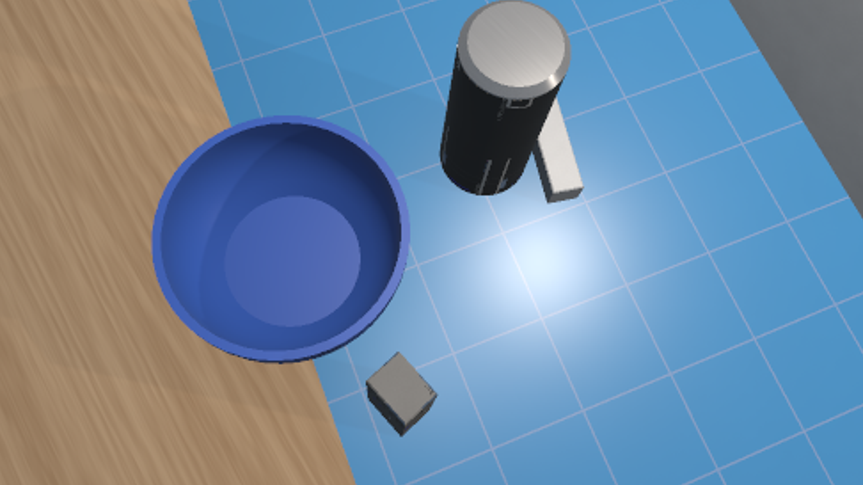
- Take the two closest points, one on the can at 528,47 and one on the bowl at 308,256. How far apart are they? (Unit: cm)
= 3.8
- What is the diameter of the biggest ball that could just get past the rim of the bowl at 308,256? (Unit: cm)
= 12.2
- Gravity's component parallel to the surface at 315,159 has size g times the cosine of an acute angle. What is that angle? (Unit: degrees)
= 25
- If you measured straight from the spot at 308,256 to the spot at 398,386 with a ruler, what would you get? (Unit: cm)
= 12.0
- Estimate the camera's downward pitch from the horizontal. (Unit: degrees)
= 73
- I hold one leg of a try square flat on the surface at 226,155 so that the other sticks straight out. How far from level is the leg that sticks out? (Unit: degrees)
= 9
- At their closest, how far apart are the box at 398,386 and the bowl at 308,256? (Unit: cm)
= 2.2
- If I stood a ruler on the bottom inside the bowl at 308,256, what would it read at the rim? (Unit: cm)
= 5.3
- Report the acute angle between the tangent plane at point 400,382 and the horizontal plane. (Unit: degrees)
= 0
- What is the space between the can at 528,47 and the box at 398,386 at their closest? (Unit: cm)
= 11.4
